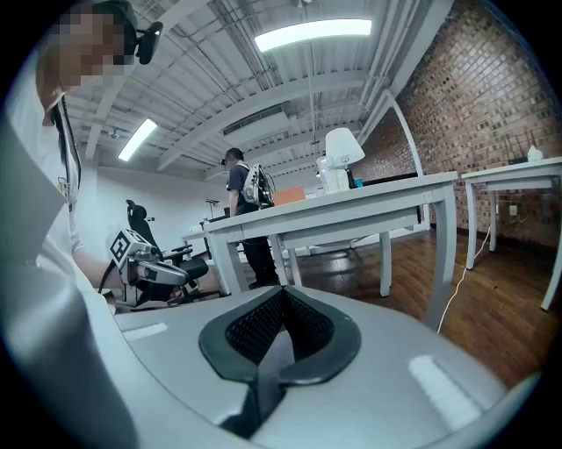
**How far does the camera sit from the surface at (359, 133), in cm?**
Roughly 335 centimeters from the viewpoint.

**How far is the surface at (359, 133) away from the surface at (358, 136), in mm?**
Just about 257 millimeters.

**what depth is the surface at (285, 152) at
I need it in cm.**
I'd say 443 centimeters.

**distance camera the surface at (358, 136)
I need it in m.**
It's 3.24 meters away.

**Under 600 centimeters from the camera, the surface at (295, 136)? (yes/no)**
yes

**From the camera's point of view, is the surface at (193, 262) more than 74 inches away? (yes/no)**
no

